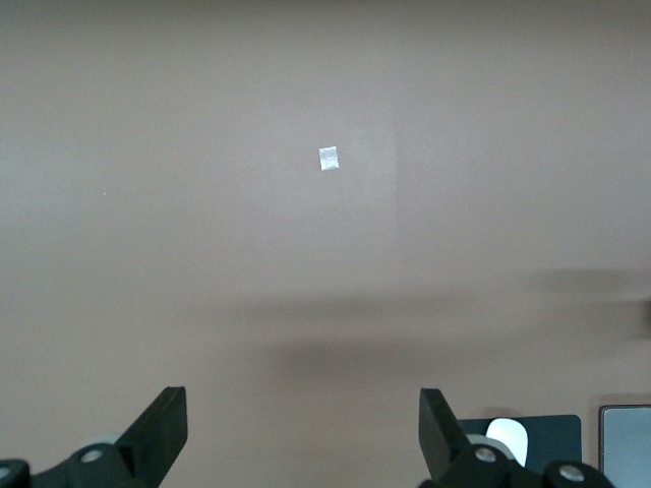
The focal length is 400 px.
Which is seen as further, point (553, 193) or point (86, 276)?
point (86, 276)

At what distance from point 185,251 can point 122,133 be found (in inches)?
7.38

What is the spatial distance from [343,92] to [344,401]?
434 millimetres

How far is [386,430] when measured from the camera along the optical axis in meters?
0.569

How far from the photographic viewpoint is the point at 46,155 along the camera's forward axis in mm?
558

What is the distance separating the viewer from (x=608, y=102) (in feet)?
1.697

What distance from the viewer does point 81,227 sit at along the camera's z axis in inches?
22.25

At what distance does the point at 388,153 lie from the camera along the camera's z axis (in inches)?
21.12

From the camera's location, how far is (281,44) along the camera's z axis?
20.85 inches

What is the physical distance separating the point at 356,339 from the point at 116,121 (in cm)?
45.7

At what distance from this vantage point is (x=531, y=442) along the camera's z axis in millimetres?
554

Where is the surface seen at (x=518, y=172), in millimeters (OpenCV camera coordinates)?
(257, -103, 531)

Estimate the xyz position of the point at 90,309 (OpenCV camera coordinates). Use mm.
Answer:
(-351, 90, 575)

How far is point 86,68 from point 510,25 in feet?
1.897

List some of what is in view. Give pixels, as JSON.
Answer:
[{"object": "mouse", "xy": [507, 440]}]

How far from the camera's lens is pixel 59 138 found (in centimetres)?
55.5

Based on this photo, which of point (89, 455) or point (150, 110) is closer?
point (89, 455)

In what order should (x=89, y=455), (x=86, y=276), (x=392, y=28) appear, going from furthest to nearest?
(x=86, y=276)
(x=392, y=28)
(x=89, y=455)
